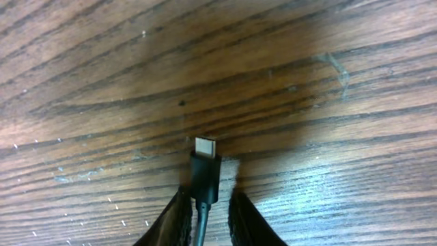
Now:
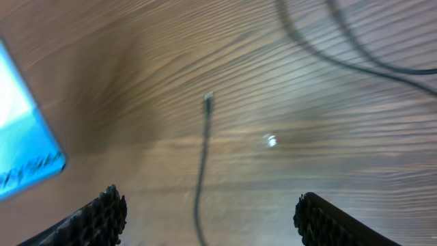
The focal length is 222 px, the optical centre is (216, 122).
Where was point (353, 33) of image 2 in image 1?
out of view
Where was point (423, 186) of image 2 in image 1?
out of view
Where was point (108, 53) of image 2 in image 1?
out of view
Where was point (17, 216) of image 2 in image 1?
out of view
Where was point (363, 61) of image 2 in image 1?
out of view
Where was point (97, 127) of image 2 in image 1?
out of view
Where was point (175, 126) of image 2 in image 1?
out of view
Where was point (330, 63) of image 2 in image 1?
out of view
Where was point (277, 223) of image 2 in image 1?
out of view
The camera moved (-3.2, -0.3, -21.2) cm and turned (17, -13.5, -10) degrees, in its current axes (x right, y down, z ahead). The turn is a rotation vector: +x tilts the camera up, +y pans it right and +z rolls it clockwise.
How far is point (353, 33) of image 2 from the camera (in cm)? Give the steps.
Same point in image 1: out of view, so can't triangulate
Estimated depth: about 23.8 cm
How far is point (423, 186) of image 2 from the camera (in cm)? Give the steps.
Same point in image 1: out of view, so can't triangulate
Estimated depth: about 22.3 cm
